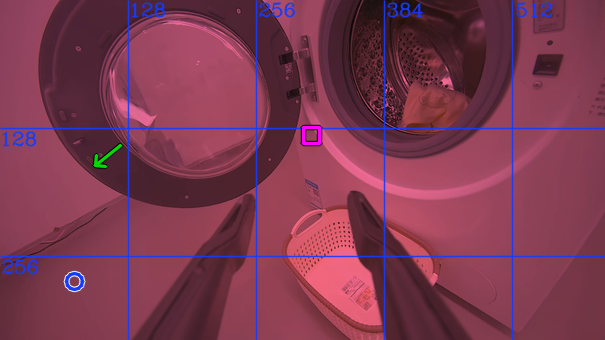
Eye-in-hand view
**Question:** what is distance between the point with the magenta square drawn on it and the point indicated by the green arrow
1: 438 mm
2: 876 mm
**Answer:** 1

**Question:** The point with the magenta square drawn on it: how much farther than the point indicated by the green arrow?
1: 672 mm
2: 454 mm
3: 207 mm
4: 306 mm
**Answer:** 3

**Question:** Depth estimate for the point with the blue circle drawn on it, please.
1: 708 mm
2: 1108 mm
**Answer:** 1

